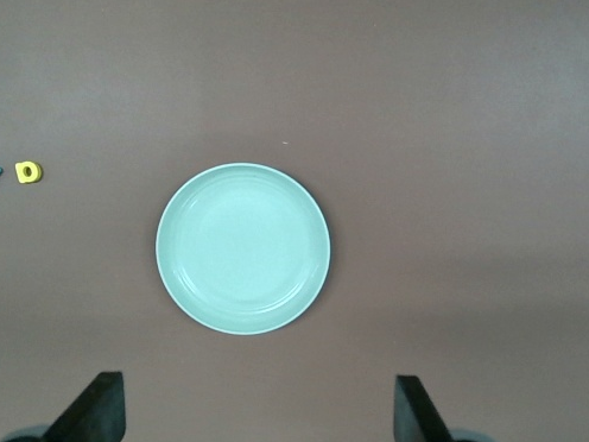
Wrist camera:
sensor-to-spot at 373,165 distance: 0.530 metres
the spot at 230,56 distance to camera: 0.517 metres
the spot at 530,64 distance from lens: 0.511 metres
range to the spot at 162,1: 0.511 metres
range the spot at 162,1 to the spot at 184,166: 0.186 metres
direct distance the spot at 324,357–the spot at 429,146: 0.280 metres
